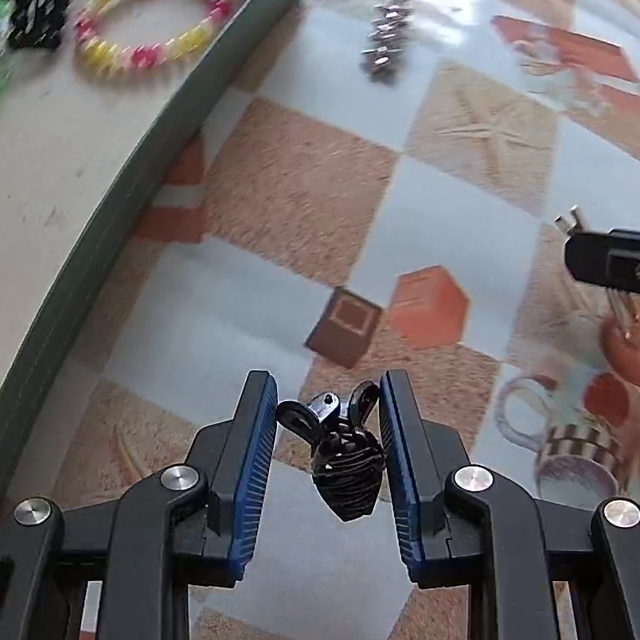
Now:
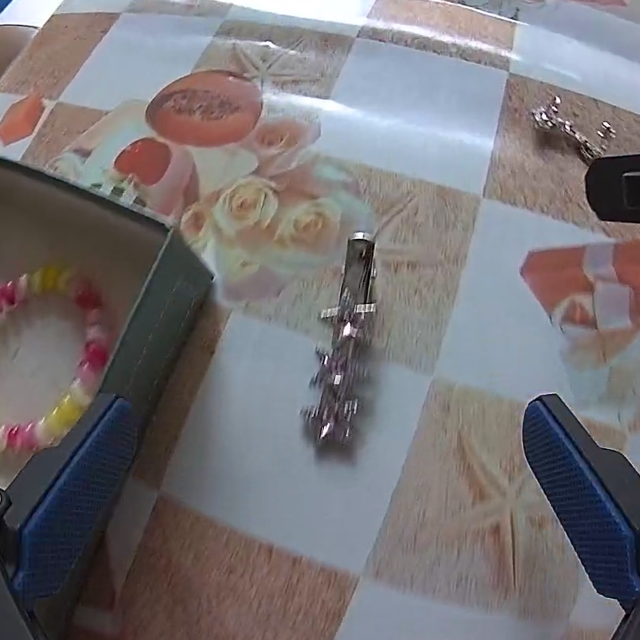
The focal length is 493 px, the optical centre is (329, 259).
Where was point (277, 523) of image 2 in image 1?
[345, 114]
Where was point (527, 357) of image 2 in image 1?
[497, 58]
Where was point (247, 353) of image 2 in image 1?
[326, 24]
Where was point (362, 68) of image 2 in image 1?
out of view
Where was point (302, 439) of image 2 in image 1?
[362, 70]
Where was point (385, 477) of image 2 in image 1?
[416, 96]
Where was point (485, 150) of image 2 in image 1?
out of view
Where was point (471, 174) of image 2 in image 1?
out of view
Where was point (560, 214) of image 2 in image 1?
[516, 3]
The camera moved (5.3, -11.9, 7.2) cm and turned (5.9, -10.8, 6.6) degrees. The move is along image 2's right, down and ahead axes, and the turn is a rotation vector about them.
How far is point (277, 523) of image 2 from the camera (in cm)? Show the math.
Match in image 1: (345, 114)
Lens distortion: too large to triangulate
Estimated depth: about 12.8 cm
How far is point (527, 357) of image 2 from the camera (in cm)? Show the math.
Match in image 1: (497, 58)
Lens distortion: too large to triangulate
Estimated depth: about 14.0 cm
